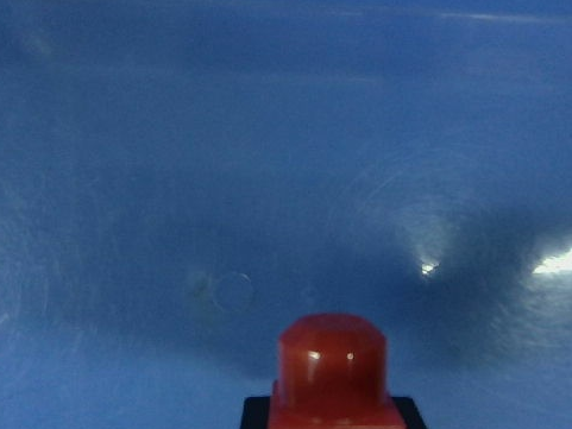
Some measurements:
Operator: From the viewpoint of this shot, is pixel 228,120 under 40 centimeters away? Return a boolean.
Robot: True
Operator: Give me the depth of pixel 243,100.
Robot: ~20.9 centimeters
Operator: What distance separates pixel 315,133 from the camera?
Robot: ~21.1 centimeters
